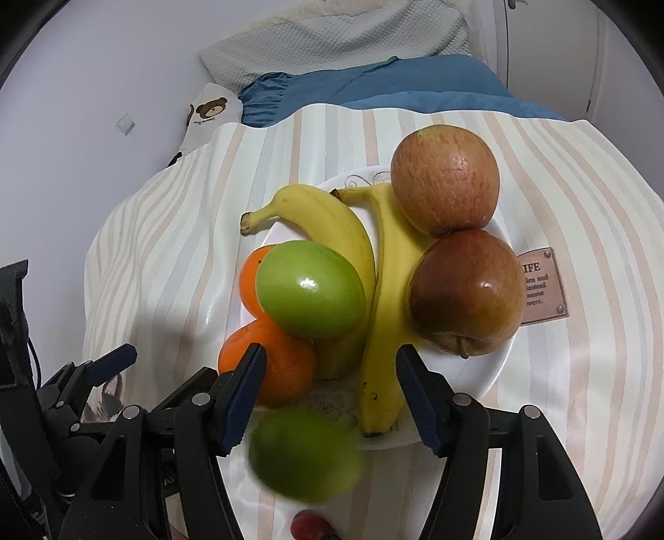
### how far away is the spot at pixel (499, 274) from the camera in this shot
[cm] Tell me briefly.
Somewhere near 8.4 cm.

### In this picture, how far from the camera is the spot at pixel (304, 271), in cm? Tell me briefly.
Maybe 10.9 cm.

### Range to the spot at pixel (190, 452), in cm? Tell me briefly.
4.7 cm, roughly.

### how much further is the spot at pixel (353, 125) than the spot at pixel (201, 301) from the cam
[cm] Tell me briefly.
3.6 cm behind.

### Check whether the distance from the camera to the spot at pixel (225, 291) exceeds 43 cm.
no

